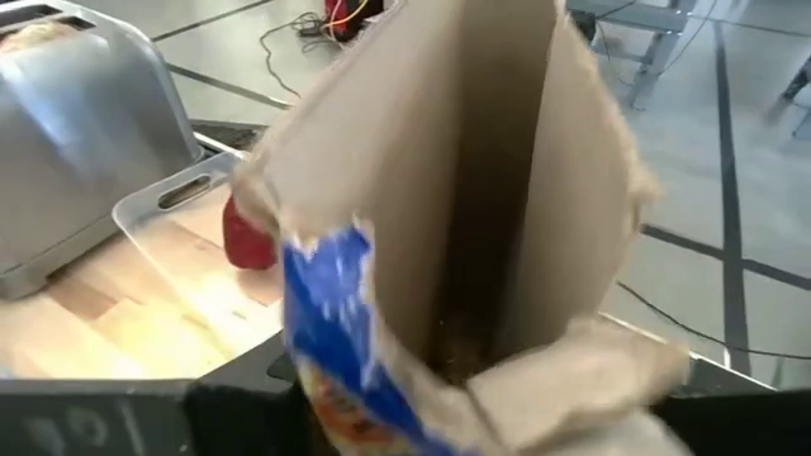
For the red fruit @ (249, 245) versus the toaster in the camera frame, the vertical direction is down.
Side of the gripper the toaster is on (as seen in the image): left
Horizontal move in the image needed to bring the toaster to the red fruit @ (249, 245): right.
